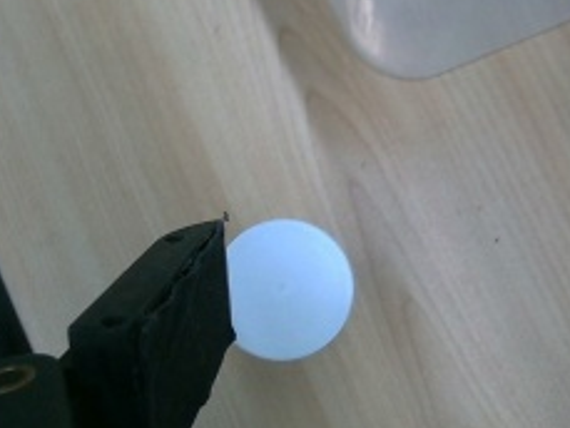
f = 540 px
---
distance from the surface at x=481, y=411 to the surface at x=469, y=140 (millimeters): 106
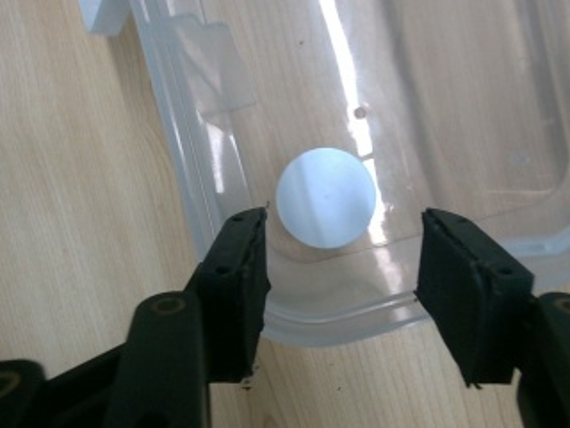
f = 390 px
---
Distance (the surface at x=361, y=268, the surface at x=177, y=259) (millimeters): 100
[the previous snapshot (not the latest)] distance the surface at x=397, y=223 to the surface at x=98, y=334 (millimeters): 154
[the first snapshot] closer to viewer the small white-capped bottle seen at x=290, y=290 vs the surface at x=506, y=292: small white-capped bottle seen at x=290, y=290
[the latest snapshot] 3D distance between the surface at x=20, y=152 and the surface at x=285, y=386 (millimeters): 190
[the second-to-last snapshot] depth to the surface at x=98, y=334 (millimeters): 68
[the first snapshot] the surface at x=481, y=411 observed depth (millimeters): 197
